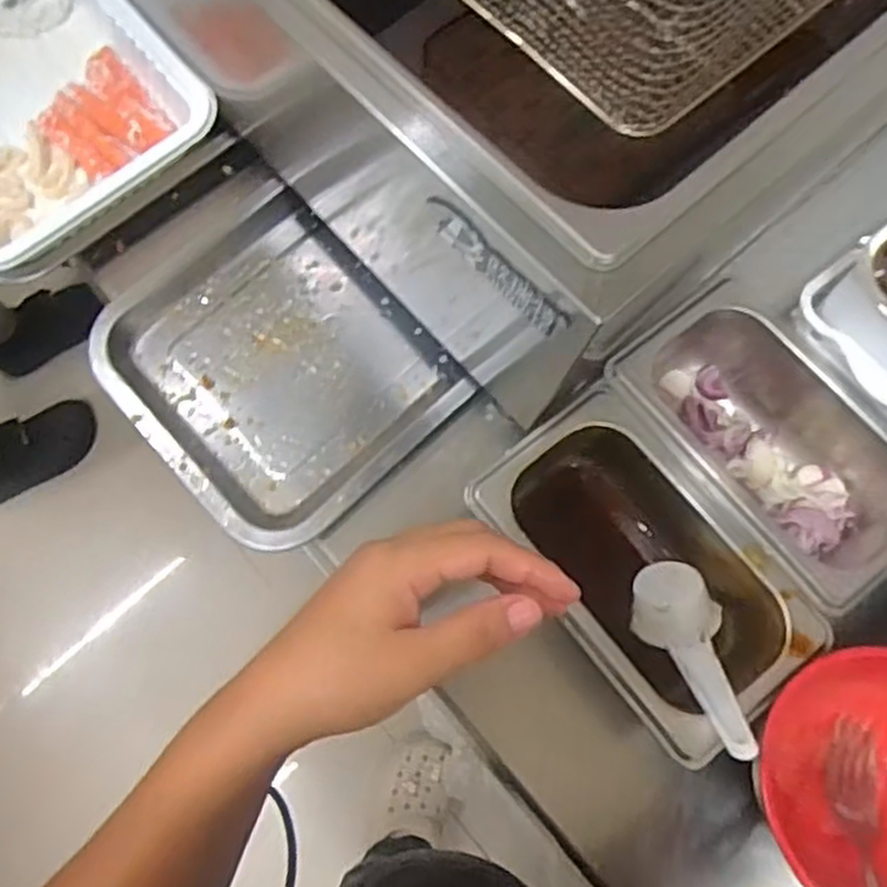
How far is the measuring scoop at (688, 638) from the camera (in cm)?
40.0
